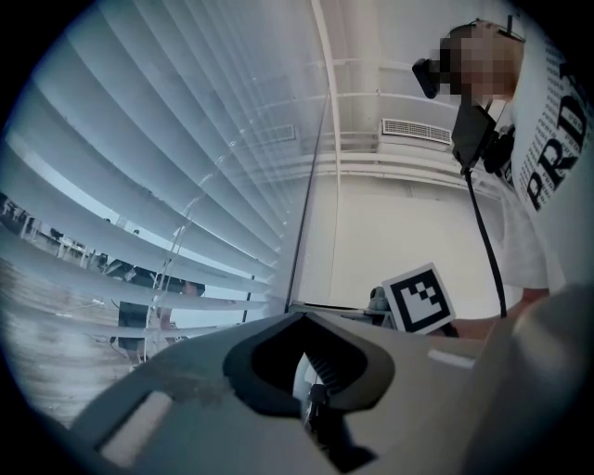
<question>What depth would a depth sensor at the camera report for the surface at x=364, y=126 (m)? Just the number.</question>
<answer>1.47</answer>
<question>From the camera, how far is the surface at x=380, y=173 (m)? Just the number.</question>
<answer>1.46</answer>
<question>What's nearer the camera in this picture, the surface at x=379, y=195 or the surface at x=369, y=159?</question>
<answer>surface at x=369, y=159</answer>
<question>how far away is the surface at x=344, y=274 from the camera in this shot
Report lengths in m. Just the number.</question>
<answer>1.33</answer>
